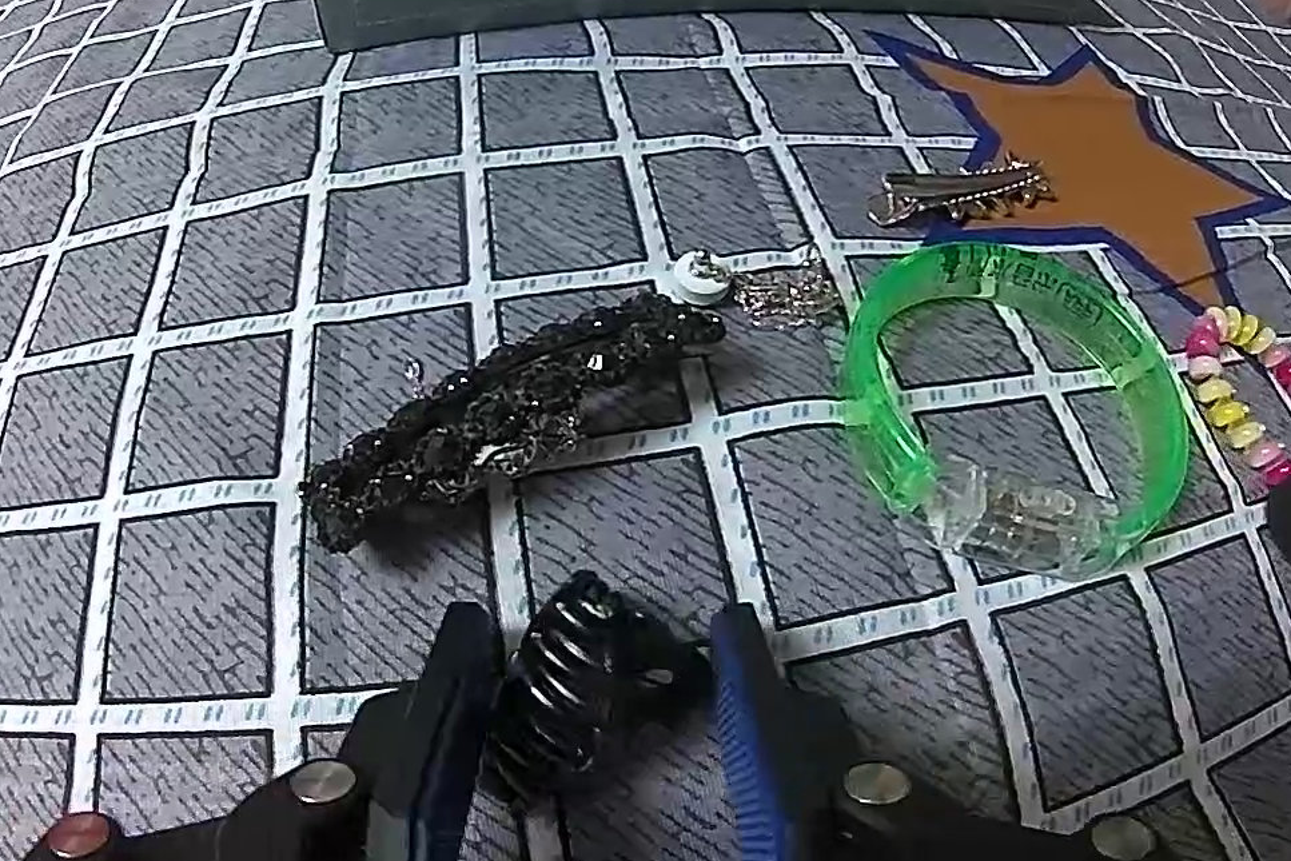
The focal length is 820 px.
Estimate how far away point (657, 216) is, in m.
0.187
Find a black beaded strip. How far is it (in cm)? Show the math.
Location: (499, 415)
Edge pixels: (306, 506), (714, 315)
Size in the image = sqrt((714 - 306)^2 + (506 - 315)^2) = 450 px
True size ≈ 8.5 cm
Distance from the camera = focal length * true size / size in the image = 820 * 8.5 / 450 = 15.5 cm
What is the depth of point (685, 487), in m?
0.146
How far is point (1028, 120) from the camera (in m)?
0.220
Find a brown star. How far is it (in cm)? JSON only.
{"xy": [1138, 192], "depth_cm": 20.2}
